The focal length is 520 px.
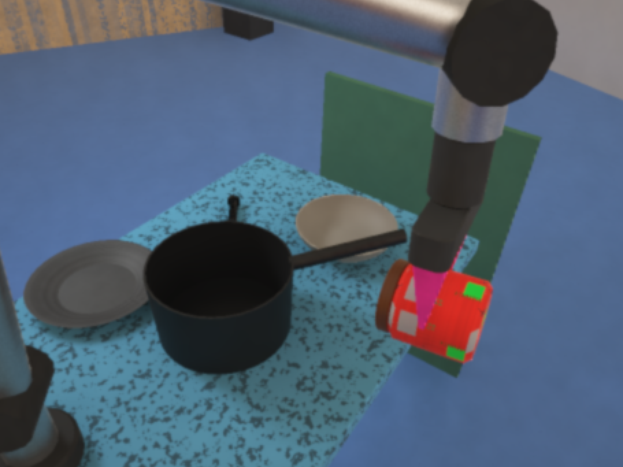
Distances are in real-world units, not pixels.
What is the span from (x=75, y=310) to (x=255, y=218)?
13.67 inches

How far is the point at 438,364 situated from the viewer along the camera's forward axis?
159.4 cm

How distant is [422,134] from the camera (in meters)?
1.228

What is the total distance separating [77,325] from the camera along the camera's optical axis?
0.746 m

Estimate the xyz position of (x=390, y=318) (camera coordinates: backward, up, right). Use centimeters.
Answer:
(-50.4, -8.4, 7.9)

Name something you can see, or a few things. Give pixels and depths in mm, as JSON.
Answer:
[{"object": "jar", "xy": [447, 317], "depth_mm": 477}, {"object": "plate", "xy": [88, 284], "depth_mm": 833}, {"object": "bowl", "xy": [342, 222], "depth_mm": 980}, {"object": "pot", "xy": [232, 285], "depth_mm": 840}]

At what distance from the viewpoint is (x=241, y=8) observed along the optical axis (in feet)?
1.060

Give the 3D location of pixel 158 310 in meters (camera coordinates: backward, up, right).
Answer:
(-0.667, -0.098, -0.193)

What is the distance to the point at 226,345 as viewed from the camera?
0.670 metres

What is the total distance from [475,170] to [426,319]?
5.79 inches

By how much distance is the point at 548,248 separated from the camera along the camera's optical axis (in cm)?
210.8

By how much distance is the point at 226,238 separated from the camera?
809 millimetres

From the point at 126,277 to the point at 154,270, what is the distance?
13.5cm

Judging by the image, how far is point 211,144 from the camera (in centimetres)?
268.5
